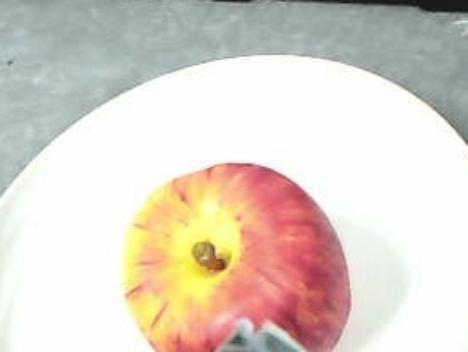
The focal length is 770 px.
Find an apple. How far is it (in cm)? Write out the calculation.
Pixel: (235, 261)
Edge pixels: (123, 277), (343, 252)
Size in pixels = sqrt((343 - 123)**2 + (277 - 252)**2) = 221 px
Actual size ~ 6.6 cm
Distance = focal length * actual size / size in pixels = 770 * 6.6 / 221 = 23.0 cm
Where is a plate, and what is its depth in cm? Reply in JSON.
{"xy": [55, 287], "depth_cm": 30.8}
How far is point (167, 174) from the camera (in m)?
0.330
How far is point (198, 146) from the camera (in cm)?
33.0
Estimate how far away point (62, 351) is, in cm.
29.2
